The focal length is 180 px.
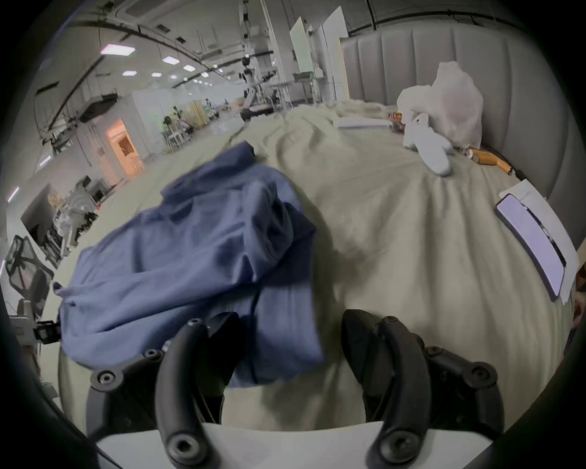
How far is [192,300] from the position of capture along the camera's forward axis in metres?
0.114

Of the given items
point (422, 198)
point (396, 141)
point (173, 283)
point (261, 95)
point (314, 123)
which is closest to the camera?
point (173, 283)

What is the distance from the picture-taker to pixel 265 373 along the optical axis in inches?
3.22

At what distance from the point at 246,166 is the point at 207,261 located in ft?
0.669

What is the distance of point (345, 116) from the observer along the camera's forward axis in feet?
1.357

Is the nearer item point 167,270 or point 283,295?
point 283,295

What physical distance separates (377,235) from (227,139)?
57.3cm

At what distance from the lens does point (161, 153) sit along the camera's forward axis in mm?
4523

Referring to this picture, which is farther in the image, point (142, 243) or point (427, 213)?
point (142, 243)

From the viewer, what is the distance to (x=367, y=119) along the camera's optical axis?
361mm

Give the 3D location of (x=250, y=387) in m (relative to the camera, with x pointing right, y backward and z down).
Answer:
(-0.027, -0.080, 0.095)

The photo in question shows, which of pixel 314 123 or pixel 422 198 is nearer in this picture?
pixel 422 198

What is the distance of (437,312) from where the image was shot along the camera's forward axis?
0.275ft

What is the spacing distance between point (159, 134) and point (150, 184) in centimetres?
694.0

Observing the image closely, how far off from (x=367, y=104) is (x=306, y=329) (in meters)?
0.792

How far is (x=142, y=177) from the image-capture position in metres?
0.590

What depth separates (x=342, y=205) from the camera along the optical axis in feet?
0.561

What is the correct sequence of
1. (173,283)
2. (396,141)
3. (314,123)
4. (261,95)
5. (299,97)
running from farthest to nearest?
(299,97), (261,95), (314,123), (396,141), (173,283)

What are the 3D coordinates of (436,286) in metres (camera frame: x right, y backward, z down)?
(0.104, -0.096, 0.037)

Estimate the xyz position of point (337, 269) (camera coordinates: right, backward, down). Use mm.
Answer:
(33, -125, 26)

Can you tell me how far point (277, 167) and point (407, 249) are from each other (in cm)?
21.3

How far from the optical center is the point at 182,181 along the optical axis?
255 millimetres

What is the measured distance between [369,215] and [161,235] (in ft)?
0.839
